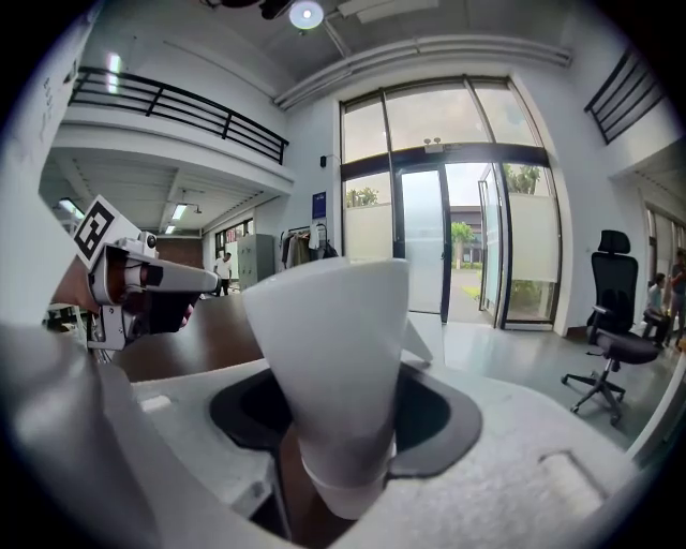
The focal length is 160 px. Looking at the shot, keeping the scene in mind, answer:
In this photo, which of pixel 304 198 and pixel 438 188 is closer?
pixel 438 188

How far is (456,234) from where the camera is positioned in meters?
2.143

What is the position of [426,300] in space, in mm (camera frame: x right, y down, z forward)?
(1223, 344, 2294)

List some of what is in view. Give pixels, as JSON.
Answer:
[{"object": "white paper cup", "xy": [338, 355]}]

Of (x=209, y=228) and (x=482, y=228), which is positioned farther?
(x=209, y=228)

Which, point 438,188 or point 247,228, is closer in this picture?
point 438,188

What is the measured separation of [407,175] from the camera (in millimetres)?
2158

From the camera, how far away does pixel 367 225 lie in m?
2.585

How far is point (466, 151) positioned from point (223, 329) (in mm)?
3105

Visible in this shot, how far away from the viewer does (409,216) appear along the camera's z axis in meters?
2.238

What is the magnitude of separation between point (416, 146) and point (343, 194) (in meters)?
1.430

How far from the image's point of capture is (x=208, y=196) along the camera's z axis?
280.7 cm

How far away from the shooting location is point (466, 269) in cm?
222.7

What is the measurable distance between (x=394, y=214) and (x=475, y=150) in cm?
155.9

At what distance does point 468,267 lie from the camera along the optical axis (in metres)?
2.220

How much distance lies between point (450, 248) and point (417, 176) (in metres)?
1.187

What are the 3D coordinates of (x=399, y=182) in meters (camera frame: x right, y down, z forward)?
(0.830, -1.465, 2.215)

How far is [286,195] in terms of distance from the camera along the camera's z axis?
2.909m
